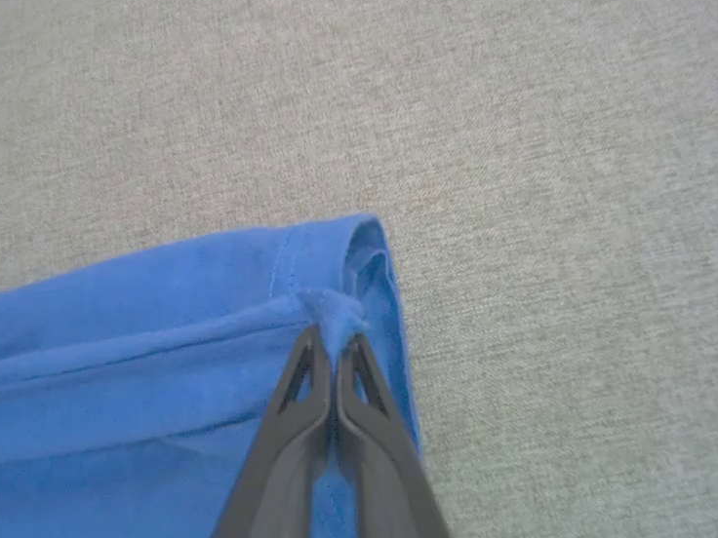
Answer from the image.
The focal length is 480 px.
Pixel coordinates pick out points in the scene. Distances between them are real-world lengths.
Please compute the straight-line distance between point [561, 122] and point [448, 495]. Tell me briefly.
As the crow flies, point [561, 122] to point [448, 495] is 0.109 meters.
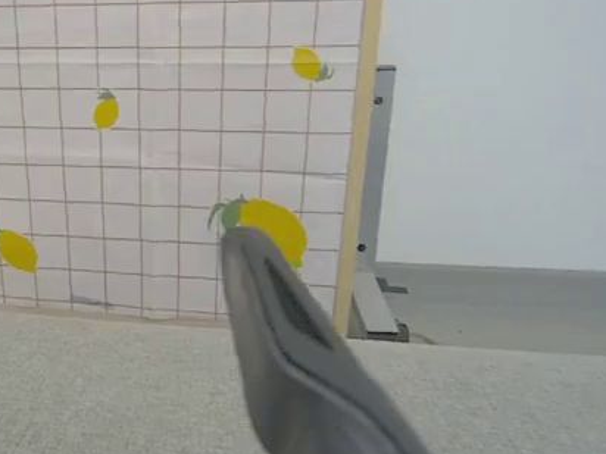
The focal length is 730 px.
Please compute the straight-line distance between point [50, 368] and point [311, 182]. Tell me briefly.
As the crow flies, point [50, 368] to point [311, 182] is 0.528 meters.
